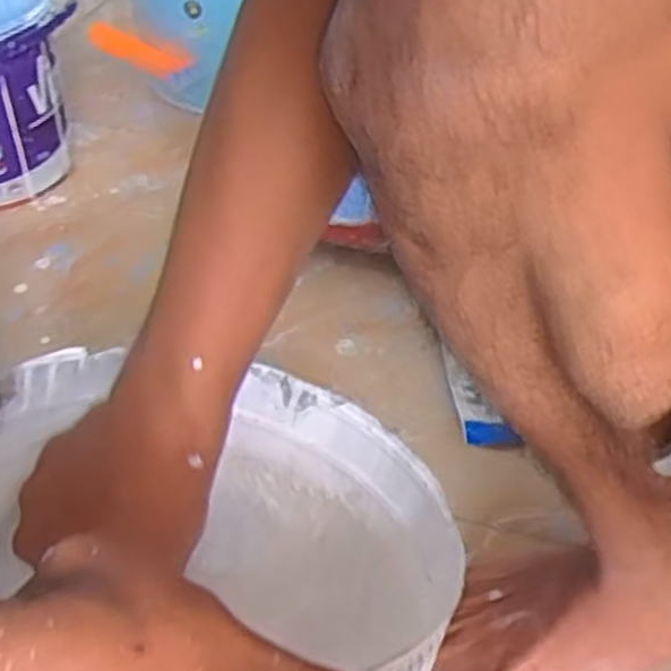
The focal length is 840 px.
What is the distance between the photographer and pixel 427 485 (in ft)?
1.35

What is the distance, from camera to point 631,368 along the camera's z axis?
10.43 inches

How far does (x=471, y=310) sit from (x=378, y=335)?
17.10 inches

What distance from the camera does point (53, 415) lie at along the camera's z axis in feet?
1.47

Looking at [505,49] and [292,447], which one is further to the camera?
[292,447]

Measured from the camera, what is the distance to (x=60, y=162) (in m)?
0.92

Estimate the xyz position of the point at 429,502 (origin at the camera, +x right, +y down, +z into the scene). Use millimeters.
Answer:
(45, 80, 413)

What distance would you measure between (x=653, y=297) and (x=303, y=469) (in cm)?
27.4

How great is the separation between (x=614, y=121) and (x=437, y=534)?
0.788ft

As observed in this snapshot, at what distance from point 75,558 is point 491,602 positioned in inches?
12.34

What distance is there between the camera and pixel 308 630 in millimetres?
514

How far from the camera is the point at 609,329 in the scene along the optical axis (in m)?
0.26

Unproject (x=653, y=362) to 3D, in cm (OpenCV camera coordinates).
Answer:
(9.9, 0.8, 26.5)

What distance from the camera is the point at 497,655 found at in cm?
47.9

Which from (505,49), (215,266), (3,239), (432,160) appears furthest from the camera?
(3,239)

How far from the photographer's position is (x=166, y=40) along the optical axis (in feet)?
3.09

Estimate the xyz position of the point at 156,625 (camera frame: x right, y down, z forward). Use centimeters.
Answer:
(-4.9, 7.8, 23.5)

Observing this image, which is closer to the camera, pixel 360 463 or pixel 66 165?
pixel 360 463

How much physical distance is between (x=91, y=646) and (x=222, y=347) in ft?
0.55

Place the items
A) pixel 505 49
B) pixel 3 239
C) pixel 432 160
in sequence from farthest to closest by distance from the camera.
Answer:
pixel 3 239, pixel 432 160, pixel 505 49

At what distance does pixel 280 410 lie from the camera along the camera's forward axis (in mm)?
478

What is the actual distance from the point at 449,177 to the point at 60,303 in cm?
61.2

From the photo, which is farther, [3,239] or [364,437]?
[3,239]
